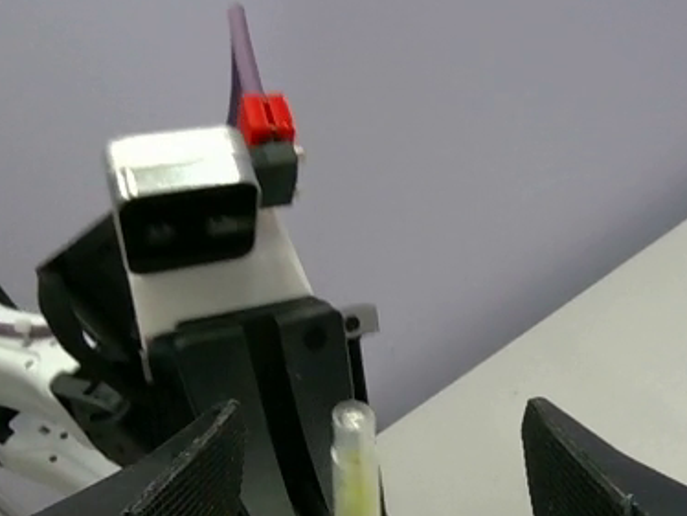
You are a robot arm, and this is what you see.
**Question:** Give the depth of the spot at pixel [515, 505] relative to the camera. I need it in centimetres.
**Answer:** 62 centimetres

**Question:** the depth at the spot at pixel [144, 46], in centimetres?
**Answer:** 68 centimetres

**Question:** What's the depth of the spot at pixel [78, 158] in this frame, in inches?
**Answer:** 27 inches

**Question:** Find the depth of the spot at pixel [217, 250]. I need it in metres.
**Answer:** 0.23 metres

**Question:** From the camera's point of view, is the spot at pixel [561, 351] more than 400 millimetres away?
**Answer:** yes

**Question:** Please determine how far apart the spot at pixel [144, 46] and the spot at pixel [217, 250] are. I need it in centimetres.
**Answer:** 50 centimetres

